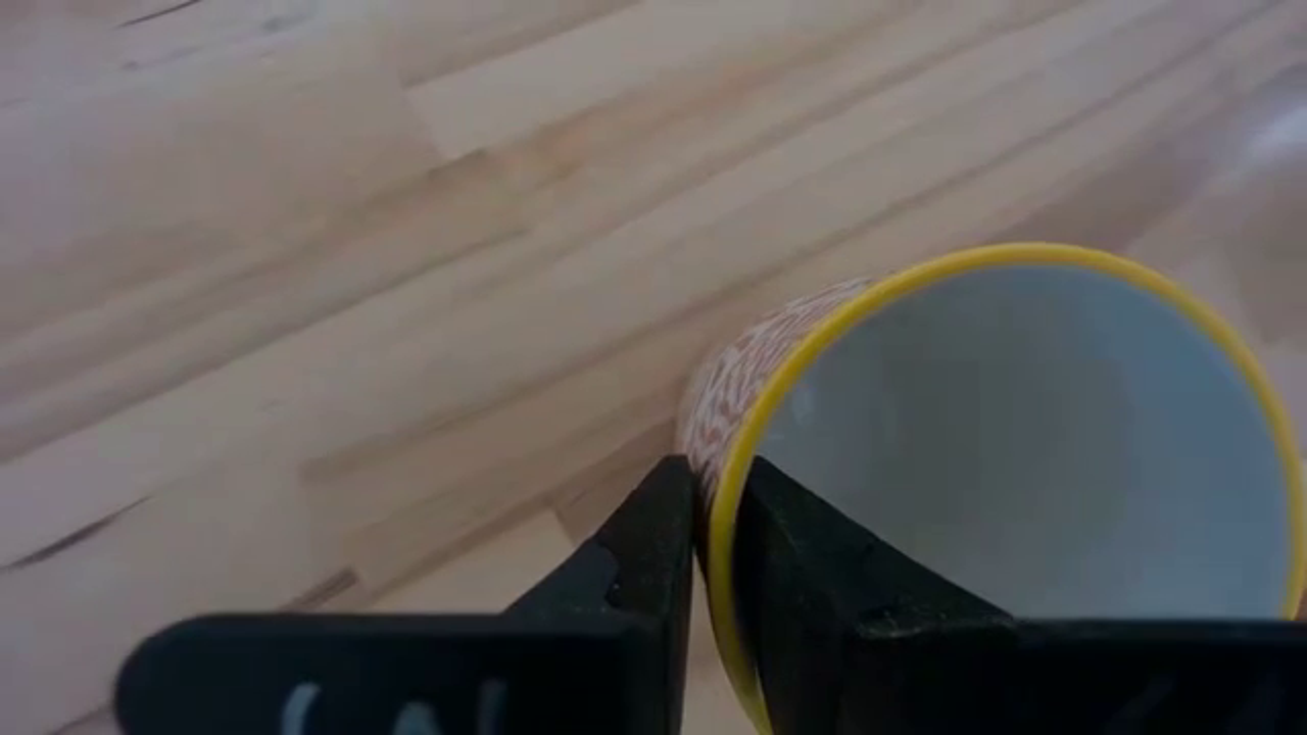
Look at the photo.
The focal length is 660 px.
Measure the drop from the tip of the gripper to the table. About 8.1 cm
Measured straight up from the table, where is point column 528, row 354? About 0.0 cm
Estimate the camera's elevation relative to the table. About 18.5 cm
